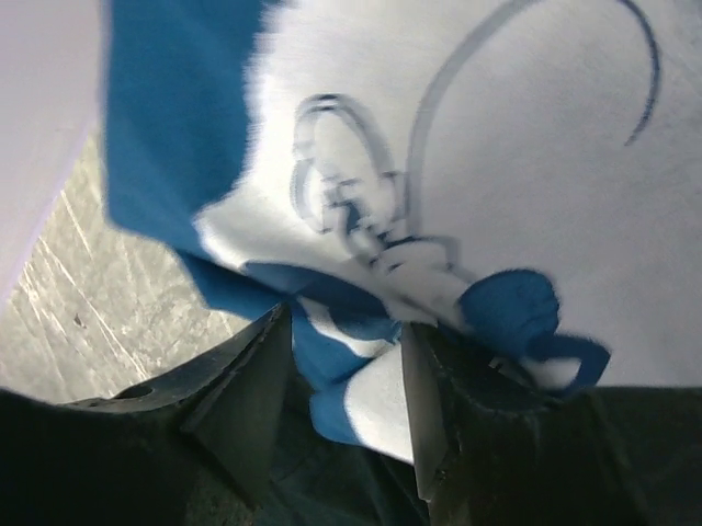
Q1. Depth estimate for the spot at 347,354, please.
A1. 159 millimetres

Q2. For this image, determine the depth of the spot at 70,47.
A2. 230 millimetres

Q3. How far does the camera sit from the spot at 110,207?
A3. 202 millimetres

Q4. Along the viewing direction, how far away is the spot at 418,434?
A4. 108 millimetres

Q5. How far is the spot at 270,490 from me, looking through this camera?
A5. 363 millimetres

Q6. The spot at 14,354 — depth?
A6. 620 millimetres

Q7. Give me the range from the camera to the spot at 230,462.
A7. 85 millimetres

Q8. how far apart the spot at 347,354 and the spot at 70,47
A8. 224 millimetres

